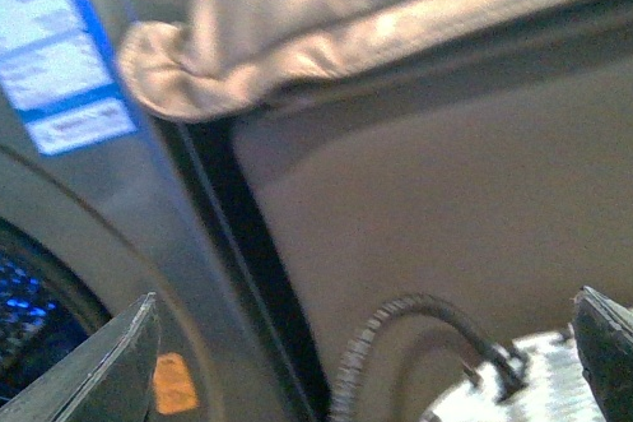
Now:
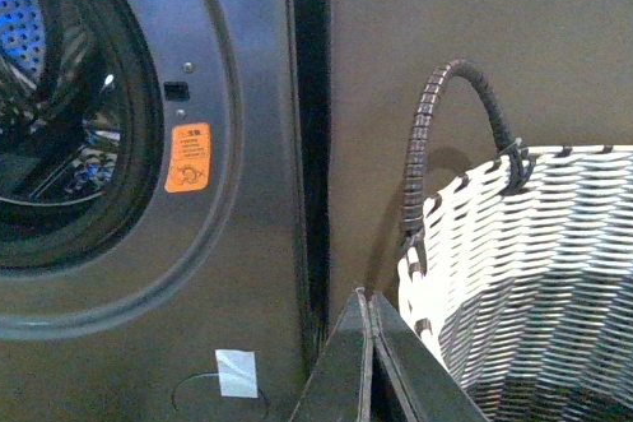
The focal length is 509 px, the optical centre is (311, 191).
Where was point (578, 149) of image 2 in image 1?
hidden
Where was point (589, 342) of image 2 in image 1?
out of view
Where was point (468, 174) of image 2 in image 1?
[436, 411]
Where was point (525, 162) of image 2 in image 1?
[516, 364]
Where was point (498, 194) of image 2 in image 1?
[493, 405]
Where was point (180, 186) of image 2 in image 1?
[172, 407]
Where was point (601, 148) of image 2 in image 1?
hidden
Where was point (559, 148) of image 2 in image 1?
[556, 335]
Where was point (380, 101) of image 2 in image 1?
[349, 298]
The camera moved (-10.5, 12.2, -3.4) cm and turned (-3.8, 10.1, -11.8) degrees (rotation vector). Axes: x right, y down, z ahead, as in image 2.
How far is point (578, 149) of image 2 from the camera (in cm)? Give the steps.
Match in image 1: hidden, so can't triangulate
Depth by eye ≈ 36.9 cm
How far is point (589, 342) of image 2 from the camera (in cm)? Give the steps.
Match in image 1: out of view, so can't triangulate
Depth by eye ≈ 47.2 cm
